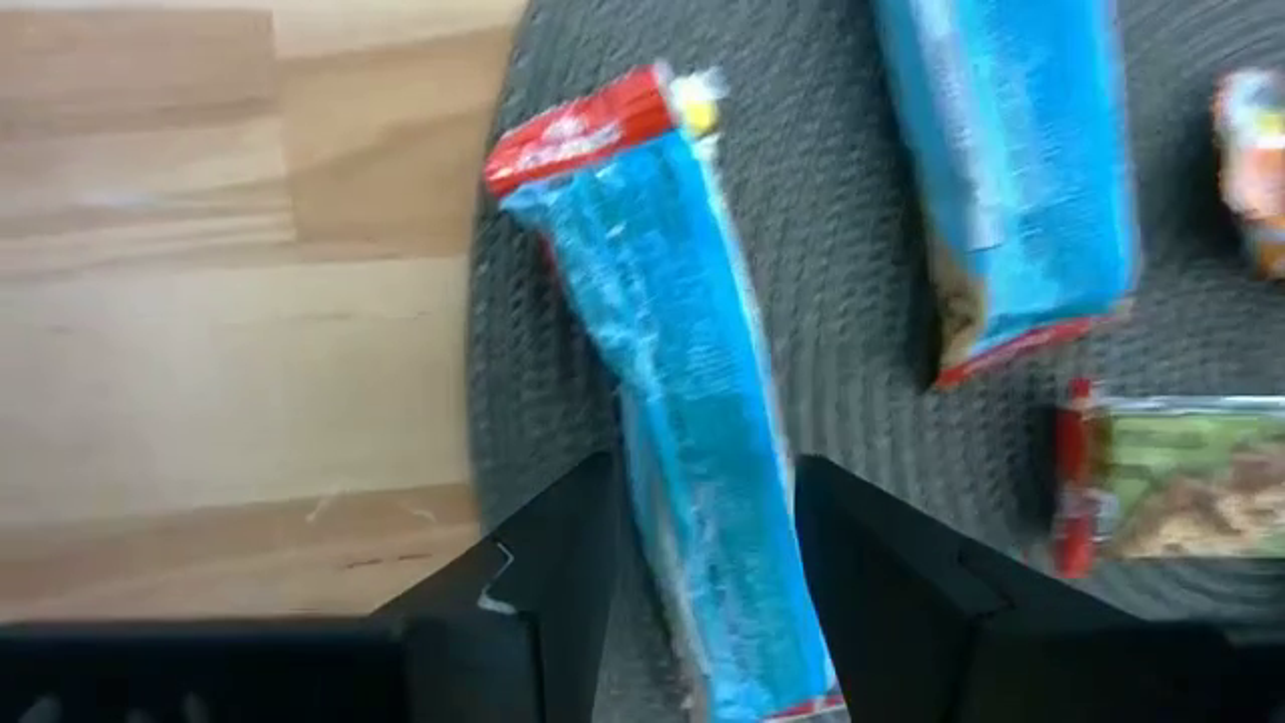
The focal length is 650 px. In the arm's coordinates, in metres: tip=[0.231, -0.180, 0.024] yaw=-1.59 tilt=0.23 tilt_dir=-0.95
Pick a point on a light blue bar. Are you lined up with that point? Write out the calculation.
Light blue bar: pixel (673, 402)
Spot straight below the gripper: (703, 474)
Gap right in the picture: about -0.005 m
Gap up in the picture: about 0.013 m
Picture right, in the arm's axes = (cos(yaw), sin(yaw)) = (cos(-1.59), sin(-1.59)) = (-0.019, -1.000)
Picture up, in the arm's axes = (-sin(yaw), cos(yaw)) = (1.000, -0.019)
Move = gap right * picture right + gap up * picture up = -0.005 * (-0.019, -1.000) + 0.013 * (1.000, -0.019) = (0.013, 0.005) m
Target = tip + move = (0.231, -0.180) + (0.013, 0.005) = (0.244, -0.175) m
Distance to move = sqrt(0.013^2 + 0.005^2) = 0.014 m
Lined up (within 0.02 m)? 0.014 < 0.02, so yes
